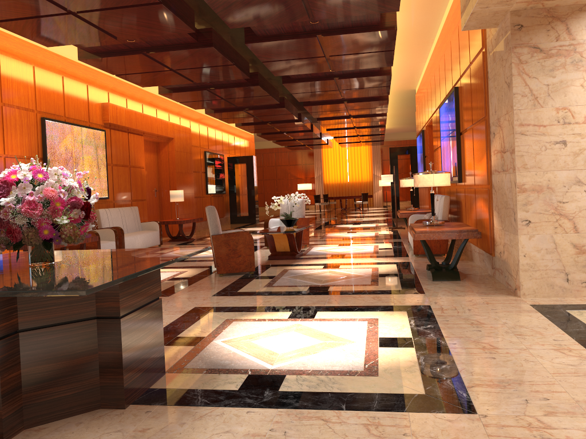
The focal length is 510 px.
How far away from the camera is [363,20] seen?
269 inches

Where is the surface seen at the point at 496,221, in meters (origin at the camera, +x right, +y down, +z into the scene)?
(2.29, 0.25, 5.72)

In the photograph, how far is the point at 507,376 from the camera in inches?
114

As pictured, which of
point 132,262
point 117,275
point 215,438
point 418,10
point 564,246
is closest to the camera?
point 215,438

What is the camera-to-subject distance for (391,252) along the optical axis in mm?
8565

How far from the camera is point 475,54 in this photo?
6.28 metres

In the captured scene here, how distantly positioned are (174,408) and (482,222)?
476 centimetres

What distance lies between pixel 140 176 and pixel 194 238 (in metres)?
2.22

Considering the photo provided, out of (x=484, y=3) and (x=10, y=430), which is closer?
(x=10, y=430)

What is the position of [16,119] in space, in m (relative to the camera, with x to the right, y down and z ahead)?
(-4.42, -1.28, 8.11)

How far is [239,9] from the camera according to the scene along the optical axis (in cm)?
595

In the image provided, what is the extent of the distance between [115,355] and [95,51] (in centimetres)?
621

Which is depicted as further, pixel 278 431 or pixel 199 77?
pixel 199 77

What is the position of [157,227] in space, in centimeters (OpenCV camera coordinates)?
(-304, 63, 1136)

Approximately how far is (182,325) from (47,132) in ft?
19.4

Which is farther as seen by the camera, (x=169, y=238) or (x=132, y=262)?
(x=169, y=238)

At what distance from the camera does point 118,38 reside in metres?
7.13

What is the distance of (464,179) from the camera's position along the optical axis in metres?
7.41

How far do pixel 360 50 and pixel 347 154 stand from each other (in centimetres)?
2165

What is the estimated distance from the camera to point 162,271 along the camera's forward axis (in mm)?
7596

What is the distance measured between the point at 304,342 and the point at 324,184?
85.7ft

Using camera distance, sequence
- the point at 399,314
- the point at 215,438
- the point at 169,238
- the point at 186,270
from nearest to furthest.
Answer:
the point at 215,438 < the point at 399,314 < the point at 186,270 < the point at 169,238

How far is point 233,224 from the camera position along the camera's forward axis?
61.0ft
